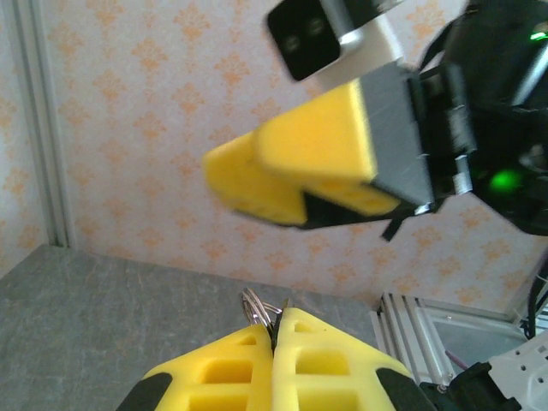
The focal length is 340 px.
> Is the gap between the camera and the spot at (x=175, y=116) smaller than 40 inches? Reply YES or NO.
YES
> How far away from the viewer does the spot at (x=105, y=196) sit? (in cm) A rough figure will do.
I'd say 70 centimetres.
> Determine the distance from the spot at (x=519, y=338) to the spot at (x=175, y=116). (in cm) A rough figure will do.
I'd say 82 centimetres.
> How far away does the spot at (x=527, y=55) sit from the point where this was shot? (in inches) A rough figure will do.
The spot at (x=527, y=55) sits about 7 inches away.
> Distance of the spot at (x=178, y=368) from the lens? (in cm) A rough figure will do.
Its depth is about 7 centimetres.
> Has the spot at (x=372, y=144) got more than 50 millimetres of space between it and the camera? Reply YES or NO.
YES
